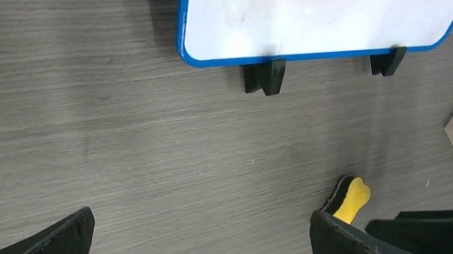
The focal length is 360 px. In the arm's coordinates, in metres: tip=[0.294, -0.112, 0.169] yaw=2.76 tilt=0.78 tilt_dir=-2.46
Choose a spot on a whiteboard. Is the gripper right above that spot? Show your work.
Whiteboard: pixel (255, 3)
Spot straight below the gripper: (122, 153)
Error right in the picture ≈ 0.085 m
Error up in the picture ≈ 0.110 m
Picture right, in the arm's axes = (cos(yaw), sin(yaw)) = (cos(2.76), sin(2.76)) = (-0.928, 0.372)
Picture up, in the arm's axes = (-sin(yaw), cos(yaw)) = (-0.372, -0.928)
Move = error right × picture right + error up × picture up = 0.085 × (-0.928, 0.372) + 0.110 × (-0.372, -0.928) = (-0.120, -0.070) m
Goal = tip + move = (0.294, -0.112) + (-0.120, -0.070) = (0.174, -0.182) m
Length of the move = √((-0.120)² + (-0.070)²) = 0.139 m
Lined up (within 0.02 m)? 0.139 ≥ 0.02, so no
